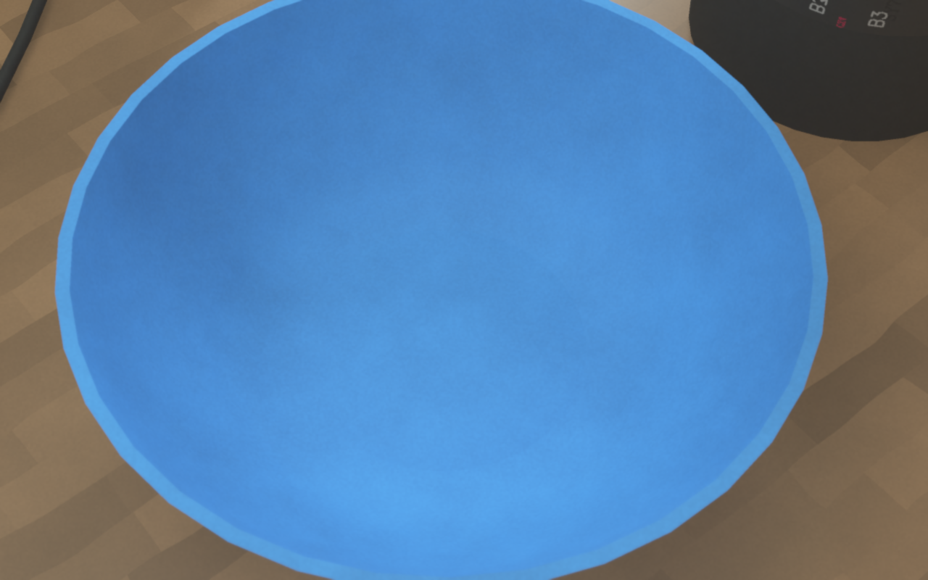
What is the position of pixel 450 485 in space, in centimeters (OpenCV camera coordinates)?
(-0.3, 4.4, 30.8)

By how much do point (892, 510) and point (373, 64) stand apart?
0.166 meters

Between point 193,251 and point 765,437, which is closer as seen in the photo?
point 765,437

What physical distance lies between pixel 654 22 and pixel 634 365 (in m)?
0.083

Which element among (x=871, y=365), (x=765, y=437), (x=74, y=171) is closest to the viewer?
(x=765, y=437)

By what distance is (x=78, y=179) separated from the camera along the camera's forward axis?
0.300 meters

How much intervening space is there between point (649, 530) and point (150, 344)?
120 mm

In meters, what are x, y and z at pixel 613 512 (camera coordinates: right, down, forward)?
(0.031, 0.046, 0.283)

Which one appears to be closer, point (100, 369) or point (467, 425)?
point (100, 369)

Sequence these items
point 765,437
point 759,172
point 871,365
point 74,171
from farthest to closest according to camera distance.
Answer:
point 74,171
point 871,365
point 759,172
point 765,437

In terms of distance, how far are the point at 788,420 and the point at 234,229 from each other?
0.465 ft

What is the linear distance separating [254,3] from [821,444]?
206 mm

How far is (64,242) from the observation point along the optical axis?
0.952 ft

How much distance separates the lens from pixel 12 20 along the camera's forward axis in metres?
0.397

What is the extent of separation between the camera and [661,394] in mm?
313

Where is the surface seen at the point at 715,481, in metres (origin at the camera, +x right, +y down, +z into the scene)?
(0.048, 0.037, 0.260)

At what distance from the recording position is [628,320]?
0.332m

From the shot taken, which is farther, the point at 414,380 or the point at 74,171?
the point at 74,171

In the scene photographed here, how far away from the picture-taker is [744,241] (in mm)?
314

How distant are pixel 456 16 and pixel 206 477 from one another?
135mm

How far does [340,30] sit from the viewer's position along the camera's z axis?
0.341 m

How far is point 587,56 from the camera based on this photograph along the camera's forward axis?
0.340m

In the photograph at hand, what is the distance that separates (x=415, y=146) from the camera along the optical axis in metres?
0.353
